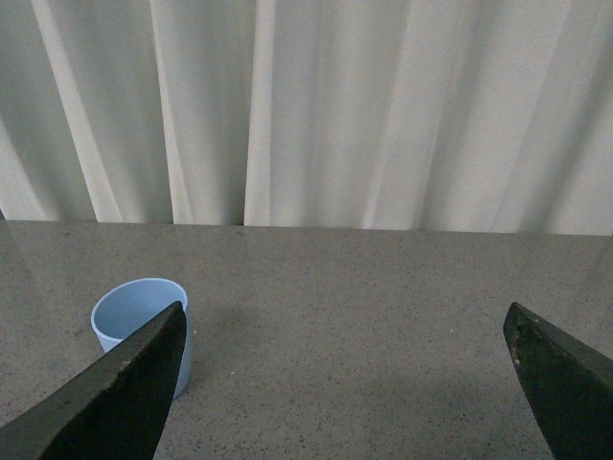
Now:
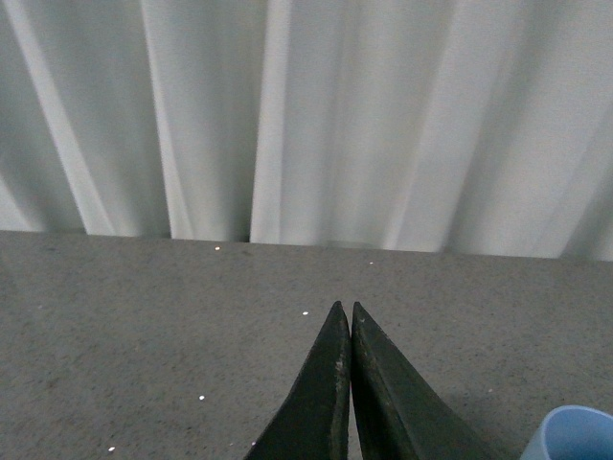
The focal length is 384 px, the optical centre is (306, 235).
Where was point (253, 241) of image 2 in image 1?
[246, 224]
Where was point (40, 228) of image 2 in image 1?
[55, 218]
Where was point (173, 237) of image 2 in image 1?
[175, 222]
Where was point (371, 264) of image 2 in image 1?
[351, 239]
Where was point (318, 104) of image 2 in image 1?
[300, 99]
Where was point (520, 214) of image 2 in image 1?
[478, 192]
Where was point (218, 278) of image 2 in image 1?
[217, 254]
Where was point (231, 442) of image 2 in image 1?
[232, 370]
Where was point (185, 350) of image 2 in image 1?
[190, 307]
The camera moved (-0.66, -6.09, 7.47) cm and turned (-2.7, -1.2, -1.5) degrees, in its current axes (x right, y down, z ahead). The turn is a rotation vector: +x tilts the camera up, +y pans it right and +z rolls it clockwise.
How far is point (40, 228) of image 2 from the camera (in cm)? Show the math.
Match in image 1: (55, 218)
Lens distortion: small
Corrected for the turn = (55, 218) rotated by (2.7, 1.2, 1.5) degrees = (66, 194)
Parallax in y = 194 - 228 = -34 px
Pixels from centre = 194 - 235 = -41 px
Depth = (focal length * move down - pixels from centre * move ahead) / parallax = (384 * (-6.09) - (-41) * 7.47) / (-34) = (-2338.56 - (-306.27)) / (-34) = -2032.29 / (-34) = 59.8 cm
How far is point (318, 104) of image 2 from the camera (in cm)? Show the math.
Match in image 1: (300, 99)
Lens distortion: small
Corrected for the turn = (300, 99) rotated by (2.7, 1.2, 1.5) degrees = (312, 78)
Parallax in y = 78 - 104 = -26 px
Pixels from centre = 78 - 235 = -157 px
Depth = (focal length * move down - pixels from centre * move ahead) / parallax = (384 * (-6.09) - (-157) * 7.47) / (-26) = (-2338.56 - (-1172.79)) / (-26) = -1165.77 / (-26) = 44.8 cm
